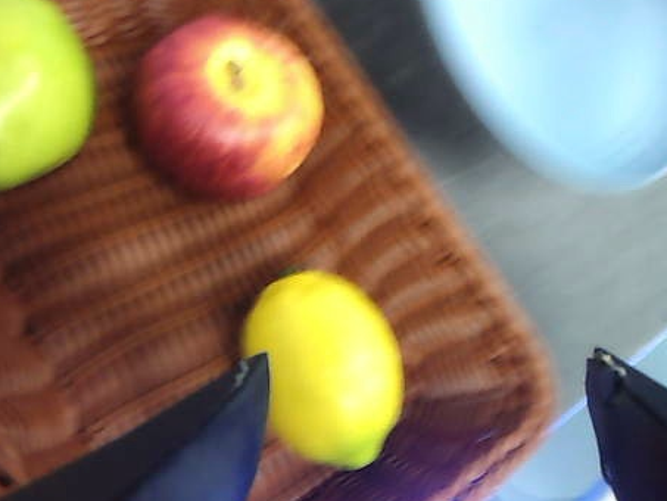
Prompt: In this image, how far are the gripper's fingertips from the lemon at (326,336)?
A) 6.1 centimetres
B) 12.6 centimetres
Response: B

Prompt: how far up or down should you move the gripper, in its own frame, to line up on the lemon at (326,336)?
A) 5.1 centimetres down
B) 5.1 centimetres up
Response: A

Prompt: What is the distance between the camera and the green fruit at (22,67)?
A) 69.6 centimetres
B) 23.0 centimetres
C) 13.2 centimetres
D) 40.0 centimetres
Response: B

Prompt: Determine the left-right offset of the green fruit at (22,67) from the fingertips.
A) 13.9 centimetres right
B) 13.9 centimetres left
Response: B

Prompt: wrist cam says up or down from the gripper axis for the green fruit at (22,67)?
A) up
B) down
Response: A

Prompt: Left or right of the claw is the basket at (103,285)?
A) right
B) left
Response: B

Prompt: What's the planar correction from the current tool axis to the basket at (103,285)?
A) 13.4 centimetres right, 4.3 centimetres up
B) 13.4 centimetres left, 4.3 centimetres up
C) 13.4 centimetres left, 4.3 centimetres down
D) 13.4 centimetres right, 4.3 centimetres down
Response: C

